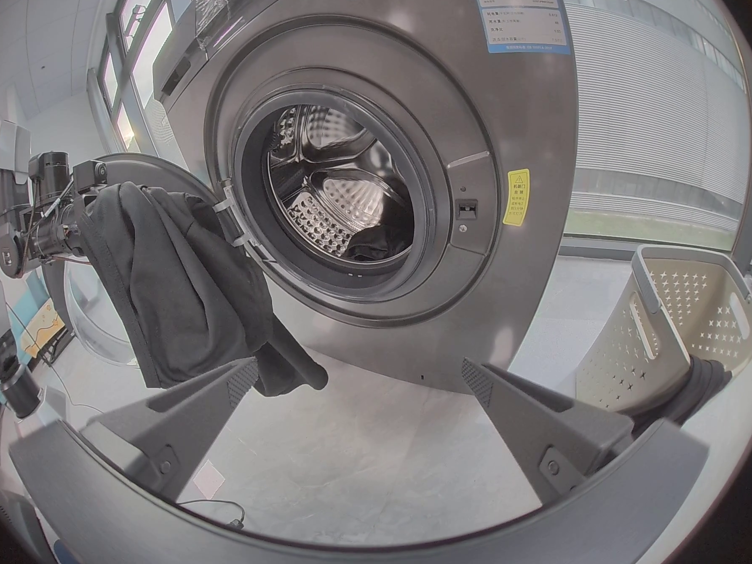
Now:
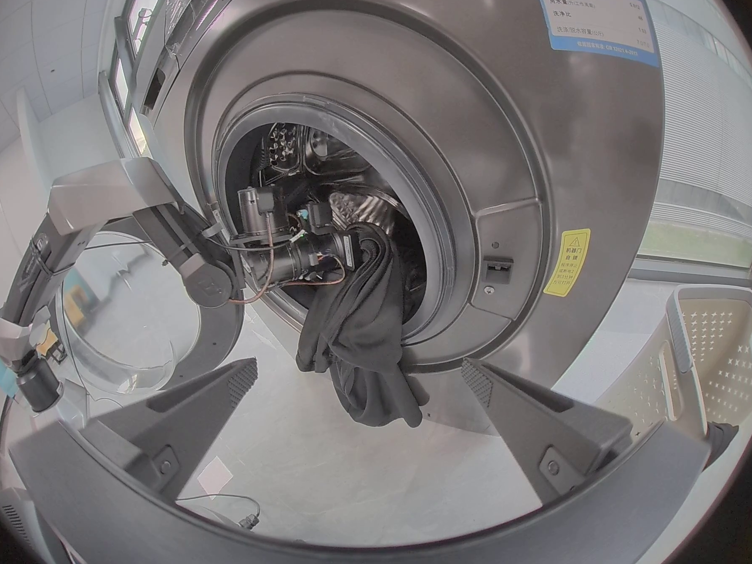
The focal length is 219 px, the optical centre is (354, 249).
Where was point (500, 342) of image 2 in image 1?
[476, 279]
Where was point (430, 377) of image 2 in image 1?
[420, 332]
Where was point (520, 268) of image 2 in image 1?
[483, 206]
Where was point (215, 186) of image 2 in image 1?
[229, 164]
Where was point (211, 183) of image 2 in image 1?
[223, 162]
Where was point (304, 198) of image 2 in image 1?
[300, 184]
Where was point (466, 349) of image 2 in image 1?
[450, 294]
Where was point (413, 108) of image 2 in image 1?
[400, 94]
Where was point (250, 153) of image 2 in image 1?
[263, 135]
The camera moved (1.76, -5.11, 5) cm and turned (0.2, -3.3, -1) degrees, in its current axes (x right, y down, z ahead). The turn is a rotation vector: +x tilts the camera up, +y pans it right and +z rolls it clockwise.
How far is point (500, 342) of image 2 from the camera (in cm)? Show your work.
Match in image 1: (476, 279)
Lens distortion: too large to triangulate
Depth ≈ 17.4 cm
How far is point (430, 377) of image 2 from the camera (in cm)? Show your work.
Match in image 1: (420, 332)
Lens distortion: too large to triangulate
Depth ≈ 27.0 cm
